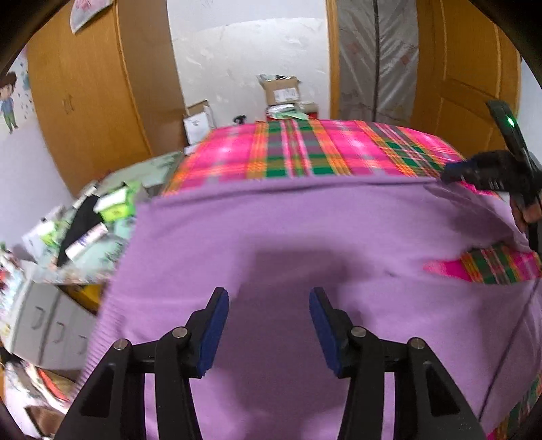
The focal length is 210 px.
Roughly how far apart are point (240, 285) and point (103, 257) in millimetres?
446

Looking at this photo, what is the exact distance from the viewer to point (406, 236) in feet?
0.677

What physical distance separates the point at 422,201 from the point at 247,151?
331 millimetres

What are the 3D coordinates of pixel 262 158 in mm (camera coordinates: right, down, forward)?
(-13, -145, 364)

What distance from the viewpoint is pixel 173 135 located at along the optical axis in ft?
3.326

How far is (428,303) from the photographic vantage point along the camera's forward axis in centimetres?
14.8

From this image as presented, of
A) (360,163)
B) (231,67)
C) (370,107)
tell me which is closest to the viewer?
(360,163)

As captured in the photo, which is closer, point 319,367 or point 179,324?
point 319,367

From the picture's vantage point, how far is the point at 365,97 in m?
1.241

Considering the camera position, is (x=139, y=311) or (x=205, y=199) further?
(x=205, y=199)

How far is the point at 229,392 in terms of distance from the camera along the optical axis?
123mm

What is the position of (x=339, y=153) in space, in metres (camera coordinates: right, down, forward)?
(0.134, -0.159, 0.358)

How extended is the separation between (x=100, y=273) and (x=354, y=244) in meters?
0.522

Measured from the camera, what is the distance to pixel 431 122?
102.0 centimetres

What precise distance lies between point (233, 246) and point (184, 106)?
136.0cm

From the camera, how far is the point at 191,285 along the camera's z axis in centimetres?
18.4

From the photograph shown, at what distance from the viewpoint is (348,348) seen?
0.066 m
